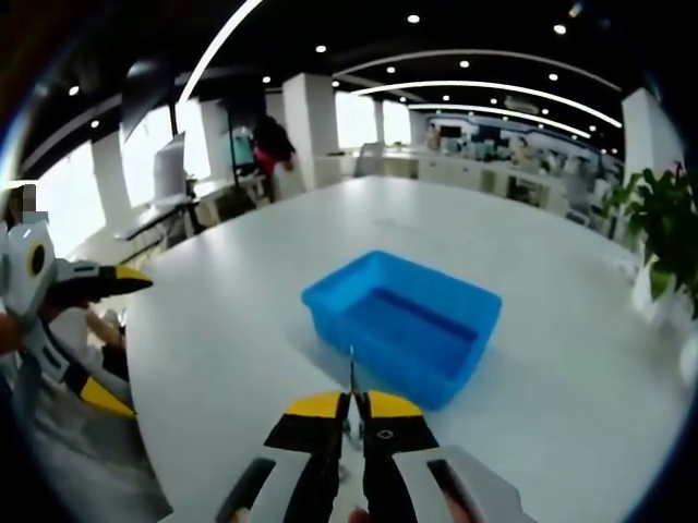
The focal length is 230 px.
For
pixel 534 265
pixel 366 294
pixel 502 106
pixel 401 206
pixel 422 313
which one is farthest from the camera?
pixel 502 106

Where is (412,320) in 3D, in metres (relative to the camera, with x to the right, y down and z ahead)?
(0.070, 0.051, 0.254)

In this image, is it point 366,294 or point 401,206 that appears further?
point 401,206

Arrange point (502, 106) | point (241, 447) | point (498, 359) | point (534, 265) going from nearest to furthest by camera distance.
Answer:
point (241, 447) → point (498, 359) → point (534, 265) → point (502, 106)

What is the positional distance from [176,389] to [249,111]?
186.2 cm

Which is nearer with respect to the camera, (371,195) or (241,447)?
(241,447)

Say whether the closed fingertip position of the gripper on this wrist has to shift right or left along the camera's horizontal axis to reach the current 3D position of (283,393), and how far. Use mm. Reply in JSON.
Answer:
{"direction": "left", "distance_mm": 68}

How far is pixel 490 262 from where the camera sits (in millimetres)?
353

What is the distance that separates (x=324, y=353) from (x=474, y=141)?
16.646 ft

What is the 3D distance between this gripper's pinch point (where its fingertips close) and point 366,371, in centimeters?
8.5

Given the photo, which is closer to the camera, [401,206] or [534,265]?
[534,265]

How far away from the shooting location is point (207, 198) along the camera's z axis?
1594mm

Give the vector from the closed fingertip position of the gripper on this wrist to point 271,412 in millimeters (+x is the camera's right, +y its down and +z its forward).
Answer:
(-76, 59, 44)

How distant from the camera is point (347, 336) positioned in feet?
0.657

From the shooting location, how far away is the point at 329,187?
92.7 cm

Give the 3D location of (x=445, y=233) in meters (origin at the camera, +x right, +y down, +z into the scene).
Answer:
(0.200, -0.091, 0.458)

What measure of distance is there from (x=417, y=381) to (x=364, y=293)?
15.1cm

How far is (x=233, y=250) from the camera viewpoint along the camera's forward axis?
46.5cm

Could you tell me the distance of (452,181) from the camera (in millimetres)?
2152

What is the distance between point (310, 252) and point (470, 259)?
0.290 m

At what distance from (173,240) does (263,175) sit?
103.6 centimetres

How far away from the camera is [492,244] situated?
0.409 m

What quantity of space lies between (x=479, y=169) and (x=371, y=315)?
93.30 inches

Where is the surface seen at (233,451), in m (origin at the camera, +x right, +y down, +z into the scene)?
(-0.099, 0.147, 0.132)

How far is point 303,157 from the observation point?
3.322m

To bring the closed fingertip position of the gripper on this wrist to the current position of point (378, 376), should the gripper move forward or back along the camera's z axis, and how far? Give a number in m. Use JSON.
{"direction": "forward", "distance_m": 0.070}

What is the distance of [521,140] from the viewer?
2.920m
